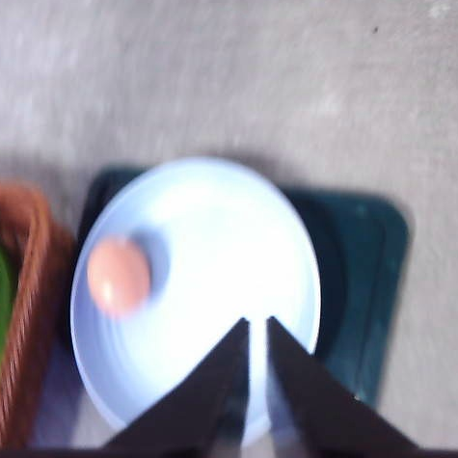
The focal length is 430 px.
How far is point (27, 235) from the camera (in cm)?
39.0
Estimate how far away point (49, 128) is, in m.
0.417
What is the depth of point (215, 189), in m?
0.312
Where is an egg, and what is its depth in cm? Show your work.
Position in the image: (118, 267)
Edges: (118, 237), (118, 316)
Size in the image = 316 - 237 = 79 px
Real size ~ 5.5 cm
Depth = focal length * real size / size in the image = 430 * 5.5 / 79 = 29.9 cm
